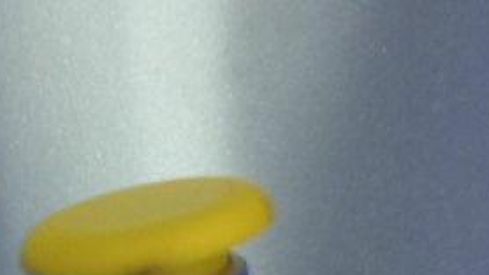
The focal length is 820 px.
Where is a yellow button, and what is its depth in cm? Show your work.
Location: (145, 242)
Edge pixels: (25, 270), (272, 215)
Size in pixels = sqrt((272 - 25)^2 + (270 - 215)^2) = 253 px
Real size: about 4.4 cm
Depth = focal length * real size / size in pixels = 820 * 4.4 / 253 = 14.3 cm
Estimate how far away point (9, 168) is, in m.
0.197
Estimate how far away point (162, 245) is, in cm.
13.0
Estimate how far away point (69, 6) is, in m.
0.193
